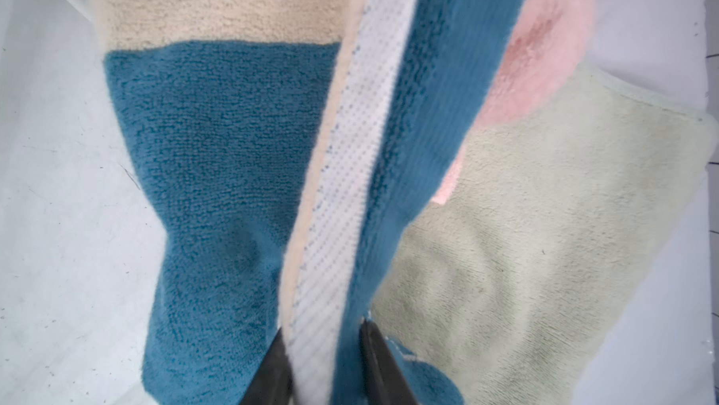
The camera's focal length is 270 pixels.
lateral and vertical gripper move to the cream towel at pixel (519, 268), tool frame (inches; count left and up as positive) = -4.8, -1.3
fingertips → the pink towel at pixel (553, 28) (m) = 0.138
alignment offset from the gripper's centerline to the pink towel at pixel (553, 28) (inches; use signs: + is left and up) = -3.4, 3.7
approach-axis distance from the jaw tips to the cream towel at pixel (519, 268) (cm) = 7.2
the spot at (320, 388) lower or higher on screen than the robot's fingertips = lower
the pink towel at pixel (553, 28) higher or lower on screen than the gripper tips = higher
